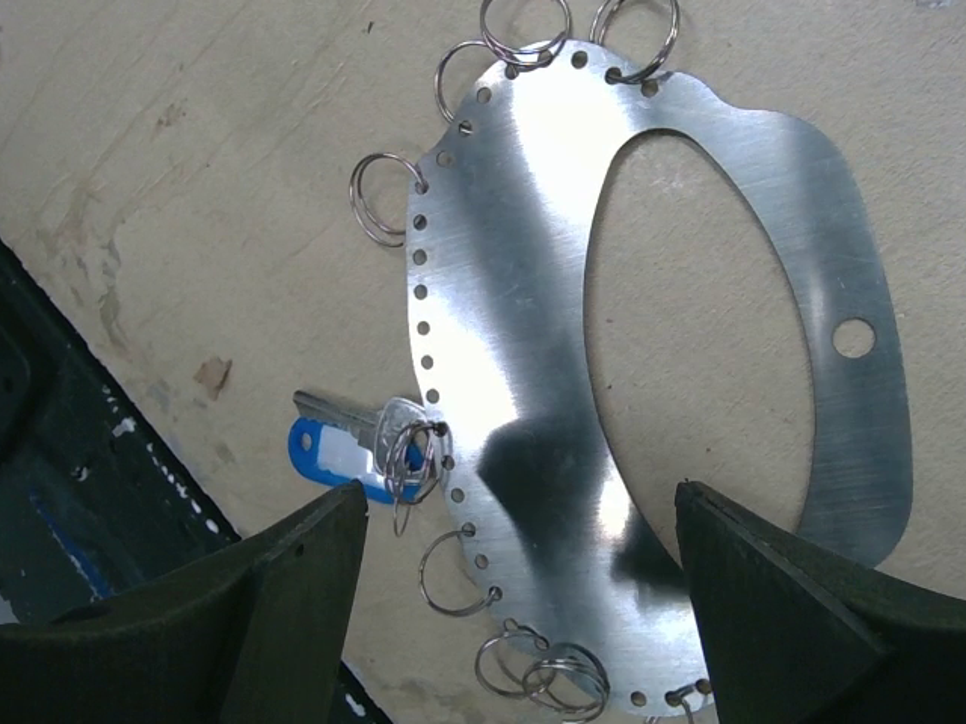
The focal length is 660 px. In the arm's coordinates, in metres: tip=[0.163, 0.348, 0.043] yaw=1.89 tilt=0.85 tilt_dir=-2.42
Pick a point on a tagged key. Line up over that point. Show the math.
Tagged key: pixel (361, 430)
Going straight down, the gripper lands at: (565, 465)
Error right in the image ≈ -0.065 m
Error up in the image ≈ 0.006 m
Image right, in the arm's axes = (cos(yaw), sin(yaw)) = (cos(1.89), sin(1.89)) = (-0.314, 0.949)
Image up, in the arm's axes = (-sin(yaw), cos(yaw)) = (-0.949, -0.314)
Move = error right · image right + error up · image up = -0.065 · (-0.314, 0.949) + 0.006 · (-0.949, -0.314) = (0.015, -0.064) m
Target = tip + move = (0.163, 0.348) + (0.015, -0.064) = (0.178, 0.284) m
Length of the move = √(0.015² + (-0.064)²) = 0.066 m
Already lined up (within 0.02 m)? 0.066 ≥ 0.02, so no
